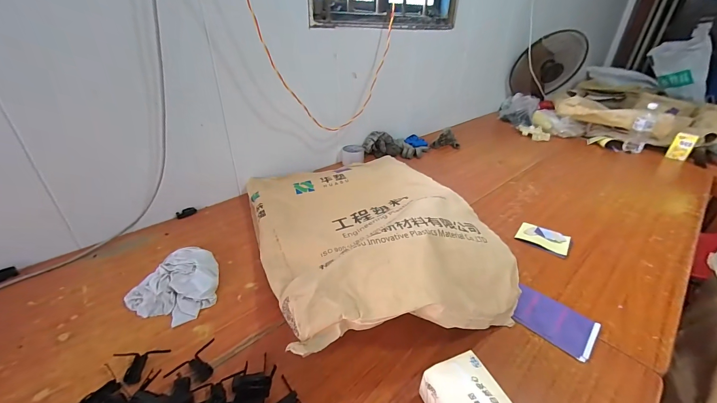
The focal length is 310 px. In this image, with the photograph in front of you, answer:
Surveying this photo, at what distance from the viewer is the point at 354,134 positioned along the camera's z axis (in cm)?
121.9

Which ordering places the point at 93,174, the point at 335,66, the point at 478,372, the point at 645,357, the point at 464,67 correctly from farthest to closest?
the point at 464,67 → the point at 335,66 → the point at 93,174 → the point at 645,357 → the point at 478,372

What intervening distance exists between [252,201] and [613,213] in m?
1.065

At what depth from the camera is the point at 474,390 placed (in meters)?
0.405

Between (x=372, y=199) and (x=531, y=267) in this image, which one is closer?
(x=531, y=267)

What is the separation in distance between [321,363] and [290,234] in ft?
0.988

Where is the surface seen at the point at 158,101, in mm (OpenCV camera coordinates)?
(-457, -228, 702)

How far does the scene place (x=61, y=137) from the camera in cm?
69.7

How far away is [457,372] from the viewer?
427mm

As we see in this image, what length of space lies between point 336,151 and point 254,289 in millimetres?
660

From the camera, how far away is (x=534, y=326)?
584 millimetres

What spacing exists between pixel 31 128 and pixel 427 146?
1.195m

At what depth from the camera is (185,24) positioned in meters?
0.684

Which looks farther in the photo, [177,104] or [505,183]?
[505,183]

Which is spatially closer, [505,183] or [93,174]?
[93,174]

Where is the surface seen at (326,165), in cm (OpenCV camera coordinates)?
(-11.7, -13.1, 112.0)

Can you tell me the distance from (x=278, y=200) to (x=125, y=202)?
0.487m

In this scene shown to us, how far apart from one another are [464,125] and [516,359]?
1409 mm

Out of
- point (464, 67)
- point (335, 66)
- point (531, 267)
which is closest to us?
point (531, 267)

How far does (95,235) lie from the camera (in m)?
0.794

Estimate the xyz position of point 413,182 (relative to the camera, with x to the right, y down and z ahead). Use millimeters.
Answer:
(159, -54, 883)

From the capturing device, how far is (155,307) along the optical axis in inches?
22.72

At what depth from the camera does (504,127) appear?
5.472 feet
